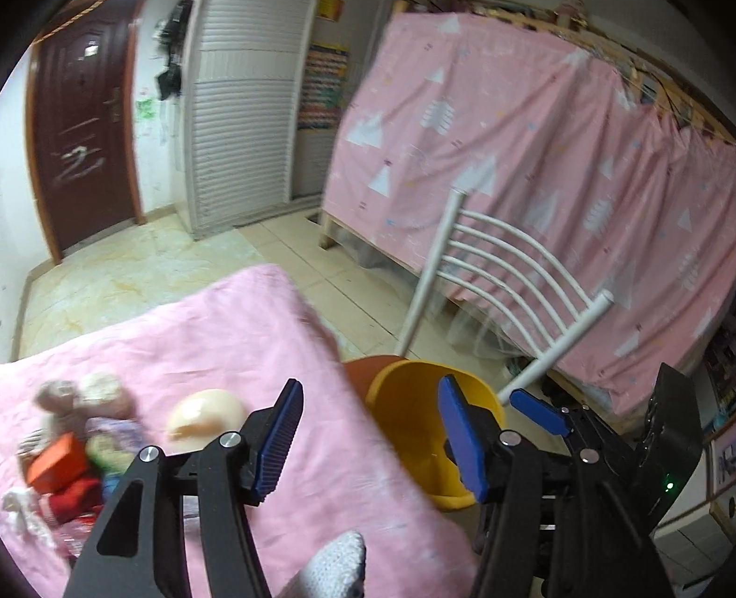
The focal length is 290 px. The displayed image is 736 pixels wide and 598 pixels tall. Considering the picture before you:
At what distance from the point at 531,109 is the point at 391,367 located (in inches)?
43.83

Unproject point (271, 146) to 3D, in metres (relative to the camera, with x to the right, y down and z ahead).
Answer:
(-0.631, -1.002, 1.620)

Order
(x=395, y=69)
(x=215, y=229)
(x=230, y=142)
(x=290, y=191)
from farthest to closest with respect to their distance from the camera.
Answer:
(x=290, y=191) → (x=215, y=229) → (x=230, y=142) → (x=395, y=69)

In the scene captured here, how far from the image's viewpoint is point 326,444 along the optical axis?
8.09 inches

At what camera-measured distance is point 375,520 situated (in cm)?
17.0

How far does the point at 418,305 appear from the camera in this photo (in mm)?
642

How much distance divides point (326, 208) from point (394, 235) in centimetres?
48.5

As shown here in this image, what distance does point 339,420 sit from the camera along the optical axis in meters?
0.221

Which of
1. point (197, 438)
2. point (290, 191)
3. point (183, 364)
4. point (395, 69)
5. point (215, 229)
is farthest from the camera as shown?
point (290, 191)

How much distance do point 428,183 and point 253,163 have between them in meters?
1.152

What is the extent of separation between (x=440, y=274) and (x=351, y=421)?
43.2 cm

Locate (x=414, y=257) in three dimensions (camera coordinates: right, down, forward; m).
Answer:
(0.219, -0.196, 1.328)

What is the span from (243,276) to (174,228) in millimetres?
1888

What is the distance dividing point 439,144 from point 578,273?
800mm

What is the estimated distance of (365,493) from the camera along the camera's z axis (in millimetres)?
183

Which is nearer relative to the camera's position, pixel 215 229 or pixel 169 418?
pixel 169 418

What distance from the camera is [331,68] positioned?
60.00 inches

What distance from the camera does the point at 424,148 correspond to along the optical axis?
3.734 ft

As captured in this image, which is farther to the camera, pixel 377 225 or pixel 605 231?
pixel 377 225

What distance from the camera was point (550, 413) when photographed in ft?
0.582

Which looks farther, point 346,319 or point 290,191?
point 290,191

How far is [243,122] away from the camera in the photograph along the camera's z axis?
1.370m

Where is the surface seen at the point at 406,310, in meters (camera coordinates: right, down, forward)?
(0.204, 0.061, 1.500)
